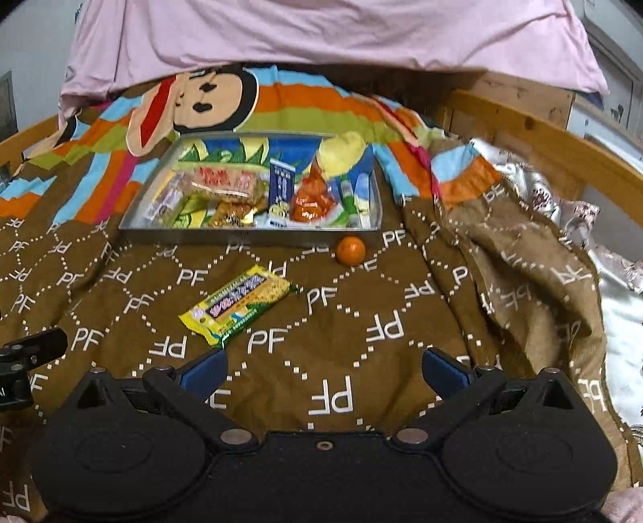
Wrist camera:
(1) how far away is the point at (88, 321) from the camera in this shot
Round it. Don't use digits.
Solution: Twenty-three centimetres.
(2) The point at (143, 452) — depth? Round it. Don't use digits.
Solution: Four centimetres.
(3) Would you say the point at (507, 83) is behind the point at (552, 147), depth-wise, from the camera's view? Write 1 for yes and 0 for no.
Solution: 1
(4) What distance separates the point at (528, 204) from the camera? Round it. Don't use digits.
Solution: Thirty-one centimetres.
